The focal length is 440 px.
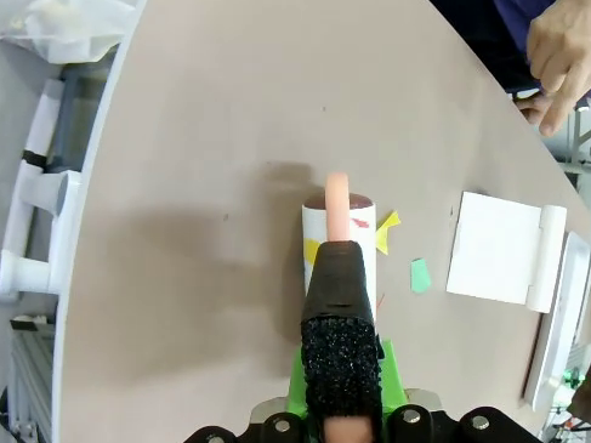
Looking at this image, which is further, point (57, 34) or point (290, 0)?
point (57, 34)

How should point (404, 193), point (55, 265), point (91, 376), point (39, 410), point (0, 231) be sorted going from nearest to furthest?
point (91, 376), point (55, 265), point (404, 193), point (39, 410), point (0, 231)

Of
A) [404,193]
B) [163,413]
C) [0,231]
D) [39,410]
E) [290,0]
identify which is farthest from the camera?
[0,231]

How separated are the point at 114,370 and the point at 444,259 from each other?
316 millimetres

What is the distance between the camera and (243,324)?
0.247 meters

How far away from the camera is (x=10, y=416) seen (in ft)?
2.319

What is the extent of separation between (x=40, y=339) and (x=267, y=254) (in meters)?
0.670

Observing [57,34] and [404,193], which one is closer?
[404,193]

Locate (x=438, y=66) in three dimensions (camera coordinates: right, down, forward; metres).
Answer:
(0.125, -0.141, 0.361)

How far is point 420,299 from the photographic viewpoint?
1.246 feet

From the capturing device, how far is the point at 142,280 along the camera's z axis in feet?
0.661

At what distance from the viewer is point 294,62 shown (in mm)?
249

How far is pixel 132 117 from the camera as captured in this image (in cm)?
18.9

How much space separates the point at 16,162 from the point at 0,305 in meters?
0.292

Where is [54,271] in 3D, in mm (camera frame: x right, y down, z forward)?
(-181, 33, 293)

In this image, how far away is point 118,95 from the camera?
7.17 inches

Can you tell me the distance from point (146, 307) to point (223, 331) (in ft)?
0.167

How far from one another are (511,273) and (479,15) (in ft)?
1.262

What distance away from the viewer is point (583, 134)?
132.4cm

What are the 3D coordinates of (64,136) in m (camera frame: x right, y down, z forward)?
(-0.450, -0.172, 0.769)

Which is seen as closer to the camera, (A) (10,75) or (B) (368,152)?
(B) (368,152)

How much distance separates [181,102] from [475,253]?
324mm

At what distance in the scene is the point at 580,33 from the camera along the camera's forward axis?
1.089ft
